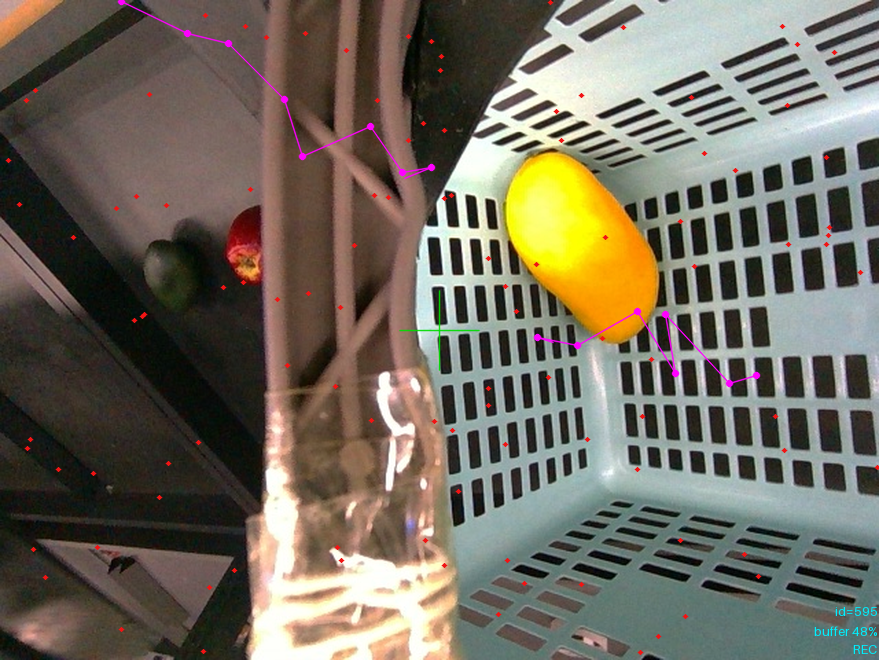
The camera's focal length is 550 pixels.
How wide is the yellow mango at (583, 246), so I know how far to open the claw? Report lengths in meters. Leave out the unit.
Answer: 0.057
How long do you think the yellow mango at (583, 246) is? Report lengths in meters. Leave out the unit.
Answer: 0.105
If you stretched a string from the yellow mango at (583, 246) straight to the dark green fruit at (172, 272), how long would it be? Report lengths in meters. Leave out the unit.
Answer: 0.584
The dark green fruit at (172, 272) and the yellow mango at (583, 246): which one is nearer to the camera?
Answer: yellow mango
